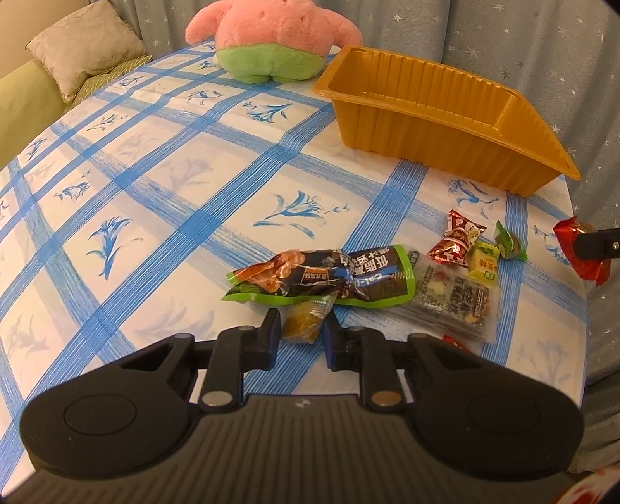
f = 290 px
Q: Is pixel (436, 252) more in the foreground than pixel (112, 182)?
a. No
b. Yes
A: b. Yes
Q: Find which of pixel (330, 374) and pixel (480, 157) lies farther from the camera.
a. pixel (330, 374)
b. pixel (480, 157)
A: b. pixel (480, 157)
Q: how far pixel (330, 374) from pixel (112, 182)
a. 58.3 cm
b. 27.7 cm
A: b. 27.7 cm
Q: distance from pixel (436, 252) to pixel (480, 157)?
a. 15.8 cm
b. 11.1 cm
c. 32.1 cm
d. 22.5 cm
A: b. 11.1 cm
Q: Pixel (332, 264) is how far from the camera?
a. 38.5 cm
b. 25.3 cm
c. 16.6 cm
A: c. 16.6 cm
